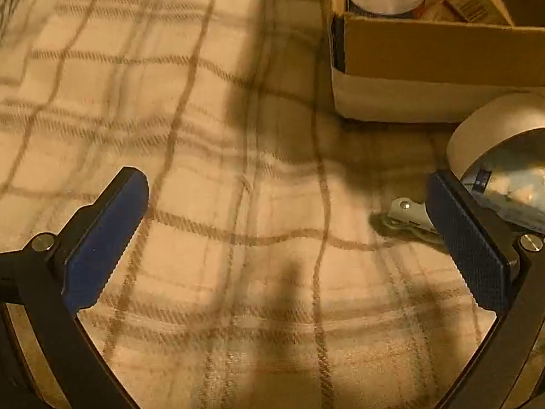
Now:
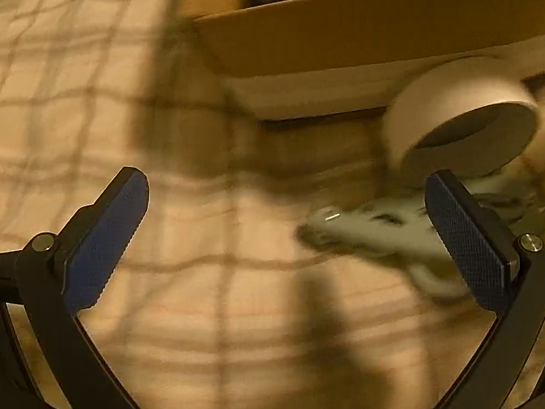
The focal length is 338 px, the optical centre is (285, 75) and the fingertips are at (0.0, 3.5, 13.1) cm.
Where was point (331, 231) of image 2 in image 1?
[405, 219]
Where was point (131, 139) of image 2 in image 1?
[228, 115]
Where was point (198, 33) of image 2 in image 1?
[335, 30]
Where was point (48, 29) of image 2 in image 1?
out of view
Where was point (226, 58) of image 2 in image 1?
[350, 56]
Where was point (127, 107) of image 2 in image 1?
[227, 84]
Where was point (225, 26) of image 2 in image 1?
[359, 29]
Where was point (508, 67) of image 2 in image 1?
out of view
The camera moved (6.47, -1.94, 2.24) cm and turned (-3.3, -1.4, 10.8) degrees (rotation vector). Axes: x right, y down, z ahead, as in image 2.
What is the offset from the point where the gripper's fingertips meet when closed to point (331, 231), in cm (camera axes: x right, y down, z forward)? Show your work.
Same point in image 1: (405, 219)
Lens distortion: too large to triangulate
Depth by eye ≈ 15.8 cm
Right of the camera ≈ 2.3 cm
Down from the camera ≈ 7.9 cm
Offset = (right, down, depth) − fingertips = (2.3, 7.9, 15.8) − (0.0, 3.5, 13.1) = (2.3, 4.4, 2.7) cm
Between the fingers? no
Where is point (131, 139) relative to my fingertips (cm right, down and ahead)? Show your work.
Same point in image 1: (228, 115)
Lens distortion: too large to triangulate
Depth by eye ≈ 17.6 cm
Right of the camera ≈ -8.8 cm
Down from the camera ≈ 3.7 cm
Offset = (right, down, depth) − fingertips = (-8.8, 3.7, 17.6) − (0.0, 3.5, 13.1) = (-8.8, 0.2, 4.5) cm
Between the fingers? no
